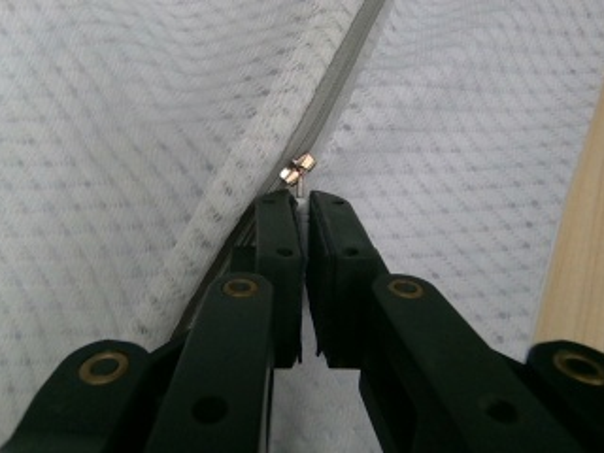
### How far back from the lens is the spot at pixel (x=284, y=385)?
approx. 103 mm

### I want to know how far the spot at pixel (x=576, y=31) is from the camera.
approx. 160 mm

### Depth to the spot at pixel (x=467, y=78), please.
approx. 149 mm

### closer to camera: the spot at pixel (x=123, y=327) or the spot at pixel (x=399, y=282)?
the spot at pixel (x=399, y=282)

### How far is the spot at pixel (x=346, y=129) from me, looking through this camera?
approx. 128 mm

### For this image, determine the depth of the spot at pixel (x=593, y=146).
approx. 174 mm

